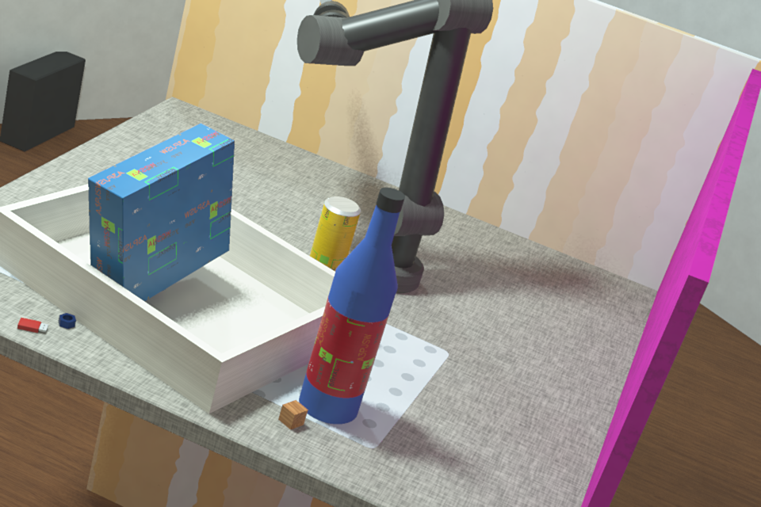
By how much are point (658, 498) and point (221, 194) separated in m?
1.98

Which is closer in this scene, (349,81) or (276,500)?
(349,81)

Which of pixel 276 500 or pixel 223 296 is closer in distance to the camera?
pixel 223 296

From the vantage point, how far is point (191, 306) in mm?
1690

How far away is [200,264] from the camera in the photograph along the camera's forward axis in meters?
1.70

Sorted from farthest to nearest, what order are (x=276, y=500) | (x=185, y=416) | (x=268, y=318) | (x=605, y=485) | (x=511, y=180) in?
(x=276, y=500) → (x=511, y=180) → (x=268, y=318) → (x=185, y=416) → (x=605, y=485)

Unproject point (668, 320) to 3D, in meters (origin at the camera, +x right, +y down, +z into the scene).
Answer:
(0.280, 0.065, 1.229)

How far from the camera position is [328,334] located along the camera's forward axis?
1500mm

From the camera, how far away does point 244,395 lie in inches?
60.93

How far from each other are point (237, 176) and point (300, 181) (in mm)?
112

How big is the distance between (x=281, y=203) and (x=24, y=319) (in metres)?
0.58

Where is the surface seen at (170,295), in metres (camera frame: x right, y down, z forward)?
(-0.282, 0.056, 1.700)

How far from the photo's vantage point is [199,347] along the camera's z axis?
1.48 meters

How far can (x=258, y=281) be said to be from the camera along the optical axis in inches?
70.64

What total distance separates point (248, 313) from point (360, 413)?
0.23 m

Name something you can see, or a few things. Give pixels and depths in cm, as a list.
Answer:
- plug (32, 325): 154.6 cm
- bottle (353, 320): 147.7 cm

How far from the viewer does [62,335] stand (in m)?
1.56

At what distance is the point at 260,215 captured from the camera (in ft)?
6.51
